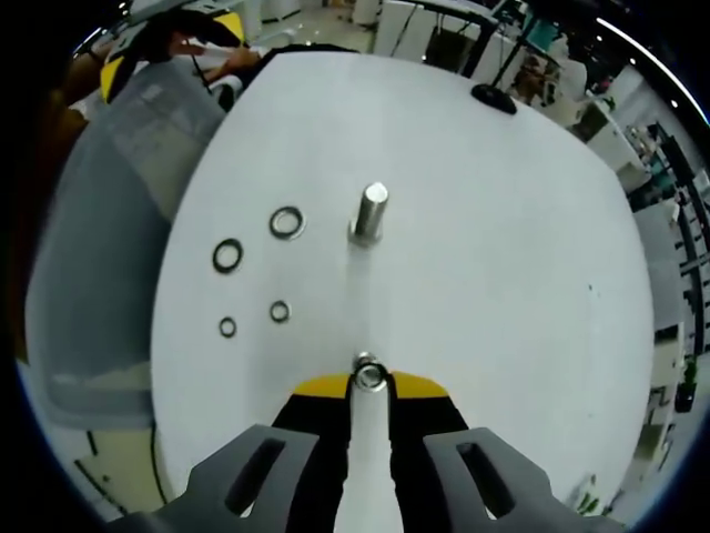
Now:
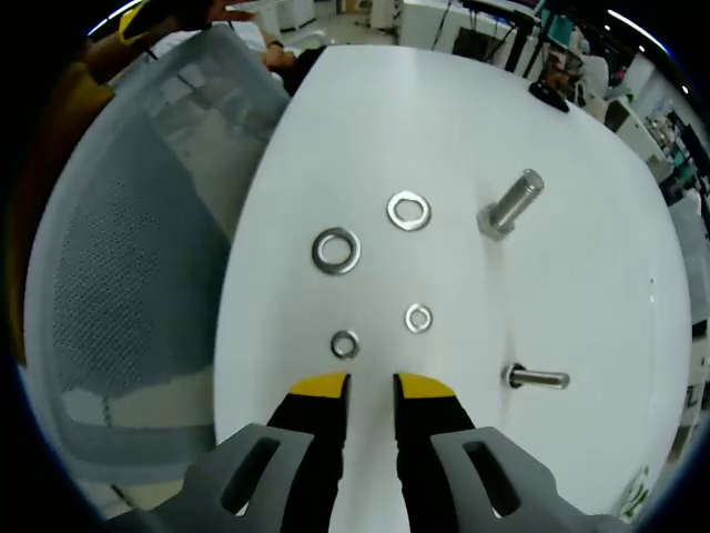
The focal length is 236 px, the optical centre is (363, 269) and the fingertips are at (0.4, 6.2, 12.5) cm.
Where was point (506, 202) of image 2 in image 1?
[362, 215]
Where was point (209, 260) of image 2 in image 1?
[152, 257]
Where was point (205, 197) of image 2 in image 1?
[157, 197]
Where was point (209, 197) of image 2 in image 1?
[160, 197]
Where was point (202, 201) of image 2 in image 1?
[154, 201]
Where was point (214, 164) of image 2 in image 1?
[167, 170]
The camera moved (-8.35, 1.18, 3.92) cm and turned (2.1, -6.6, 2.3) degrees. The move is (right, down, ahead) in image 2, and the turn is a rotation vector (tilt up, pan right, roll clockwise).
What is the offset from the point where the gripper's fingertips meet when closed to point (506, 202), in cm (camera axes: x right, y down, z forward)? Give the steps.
Match in image 1: (362, 215)
Lens distortion: too large to triangulate
Depth ≈ 14.2 cm
Right of the camera ≈ 10.3 cm
Down from the camera ≈ -4.8 cm
Offset = (right, down, depth) - fingertips = (10.3, -4.8, 14.2) - (0.4, 6.2, 12.5) = (9.9, -11.0, 1.7) cm
Is that point where the fingertips would close? no
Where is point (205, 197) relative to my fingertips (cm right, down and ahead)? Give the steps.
Match in image 1: (157, 197)
Lens distortion: too large to triangulate
Depth ≈ 17.4 cm
Right of the camera ≈ -14.5 cm
Down from the camera ≈ -6.7 cm
Offset = (right, down, depth) - fingertips = (-14.5, -6.7, 17.4) - (0.4, 6.2, 12.5) = (-14.9, -12.9, 4.9) cm
Is that point where the fingertips would close? no
